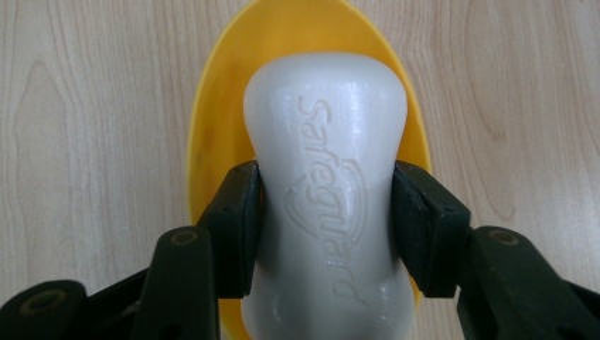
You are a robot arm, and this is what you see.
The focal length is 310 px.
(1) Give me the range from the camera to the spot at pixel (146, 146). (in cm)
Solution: 14.4 cm.
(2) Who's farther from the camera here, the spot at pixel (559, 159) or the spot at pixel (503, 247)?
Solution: The spot at pixel (559, 159).
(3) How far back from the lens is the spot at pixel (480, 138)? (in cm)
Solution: 16.0 cm.
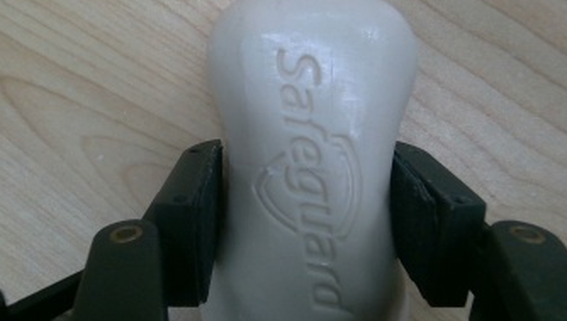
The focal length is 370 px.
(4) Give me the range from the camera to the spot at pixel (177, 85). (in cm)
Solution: 10.8 cm.
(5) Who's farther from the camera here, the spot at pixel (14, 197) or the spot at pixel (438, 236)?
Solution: The spot at pixel (14, 197).
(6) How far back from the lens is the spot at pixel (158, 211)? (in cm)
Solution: 6.8 cm.
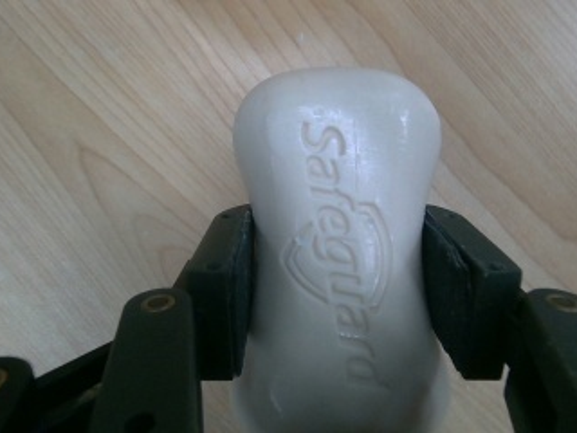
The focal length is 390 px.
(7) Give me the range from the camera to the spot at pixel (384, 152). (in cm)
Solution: 8.4 cm.
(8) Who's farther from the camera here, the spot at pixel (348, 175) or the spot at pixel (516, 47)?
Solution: The spot at pixel (516, 47).
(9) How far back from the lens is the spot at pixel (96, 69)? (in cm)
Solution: 14.5 cm.
